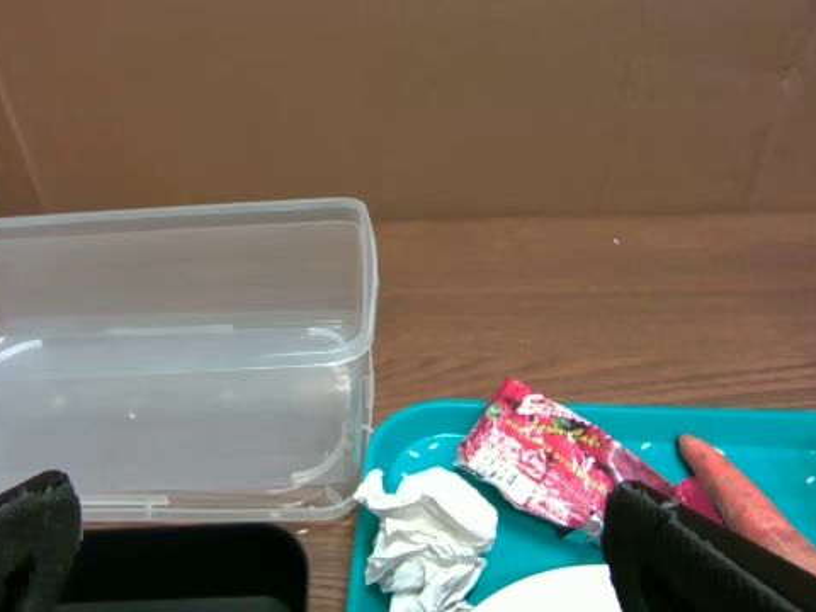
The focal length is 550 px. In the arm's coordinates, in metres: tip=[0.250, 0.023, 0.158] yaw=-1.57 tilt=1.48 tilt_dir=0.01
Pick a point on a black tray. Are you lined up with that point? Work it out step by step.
Black tray: pixel (174, 570)
Spot straight below the gripper: below the picture
Gap right in the picture ≈ -0.083 m
Gap up in the picture ≈ 0.084 m
Picture right, in the arm's axes = (cos(yaw), sin(yaw)) = (cos(-1.57), sin(-1.57)) = (0.001, -1.000)
Picture up, in the arm's axes = (-sin(yaw), cos(yaw)) = (1.000, 0.001)
Move = gap right * picture right + gap up * picture up = -0.083 * (0.001, -1.000) + 0.084 * (1.000, 0.001) = (0.084, 0.083) m
Target = tip + move = (0.250, 0.023) + (0.084, 0.083) = (0.334, 0.106) m
Distance to move = sqrt(0.084^2 + 0.083^2) = 0.118 m
Lined up (within 0.02 m)? 0.118 >= 0.02, so no
